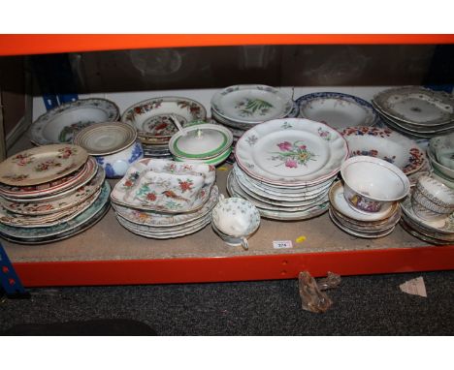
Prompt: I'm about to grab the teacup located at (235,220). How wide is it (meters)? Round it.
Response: 0.1 m

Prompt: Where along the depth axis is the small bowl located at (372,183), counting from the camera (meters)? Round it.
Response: 1.2 m

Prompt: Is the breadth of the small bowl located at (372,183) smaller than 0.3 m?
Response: Yep

